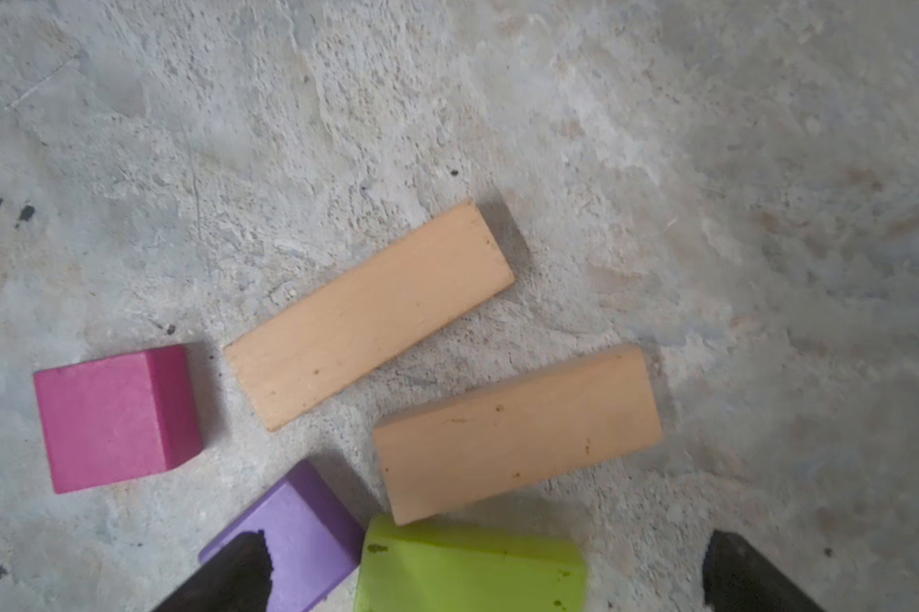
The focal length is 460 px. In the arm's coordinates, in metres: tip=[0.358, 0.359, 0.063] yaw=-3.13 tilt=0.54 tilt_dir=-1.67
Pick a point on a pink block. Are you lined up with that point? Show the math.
Pink block: pixel (117, 406)
Spot straight below the gripper: (472, 503)
Error right in the image ≈ -0.091 m
Error up in the image ≈ 0.025 m
Image right, in the arm's axes = (cos(yaw), sin(yaw)) = (cos(-3.13), sin(-3.13)) = (-1.000, -0.012)
Image up, in the arm's axes = (-sin(yaw), cos(yaw)) = (0.012, -1.000)
Move = error right × image right + error up × image up = -0.091 × (-1.000, -0.012) + 0.025 × (0.012, -1.000) = (0.091, -0.024) m
Target = tip + move = (0.358, 0.359) + (0.091, -0.024) = (0.449, 0.335) m
Distance to move = √(0.091² + (-0.024)²) = 0.094 m
Lined up (within 0.02 m)? 0.094 ≥ 0.02, so no
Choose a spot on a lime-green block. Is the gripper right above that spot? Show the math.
Lime-green block: pixel (471, 598)
Spot straight below the gripper: (472, 503)
Error right in the image ≈ 0.000 m
Error up in the image ≈ -0.024 m
Image right, in the arm's axes = (cos(yaw), sin(yaw)) = (cos(-3.13), sin(-3.13)) = (-1.000, -0.012)
Image up, in the arm's axes = (-sin(yaw), cos(yaw)) = (0.012, -1.000)
Move = error right × image right + error up × image up = 0.000 × (-1.000, -0.012) + (-0.024) × (0.012, -1.000) = (0.000, 0.024) m
Target = tip + move = (0.358, 0.359) + (0.000, 0.024) = (0.358, 0.383) m
Distance to move = √(0.000² + 0.024²) = 0.024 m
Lined up (within 0.02 m)? 0.024 ≥ 0.02, so no
